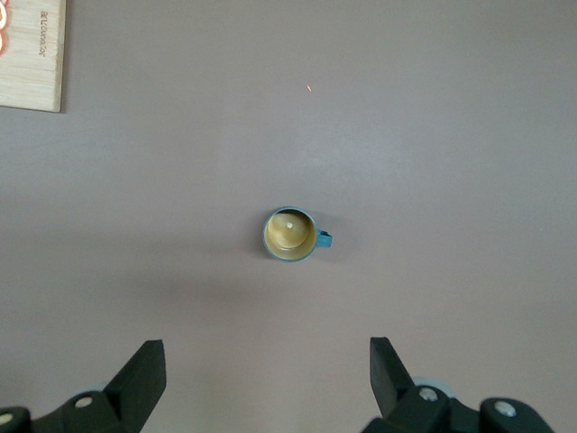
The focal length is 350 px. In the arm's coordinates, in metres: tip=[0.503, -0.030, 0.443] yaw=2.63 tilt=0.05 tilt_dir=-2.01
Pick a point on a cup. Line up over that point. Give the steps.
Cup: at (291, 234)
Spot straight below the gripper: (283, 235)
Error right in the picture ≈ 0.016 m
Error up in the picture ≈ 0.003 m
Picture right, in the arm's axes = (cos(yaw), sin(yaw)) = (cos(2.63), sin(2.63)) = (-0.872, 0.490)
Picture up, in the arm's axes = (-sin(yaw), cos(yaw)) = (-0.490, -0.872)
Move = error right × picture right + error up × picture up = 0.016 × (-0.872, 0.490) + 0.003 × (-0.490, -0.872) = (-0.015, 0.005) m
Goal = tip + move = (0.503, -0.030) + (-0.015, 0.005) = (0.488, -0.025) m
Length of the move = √((-0.015)² + 0.005²) = 0.016 m
Lined up before moving (within 0.02 m)? 0.016 < 0.02, so yes
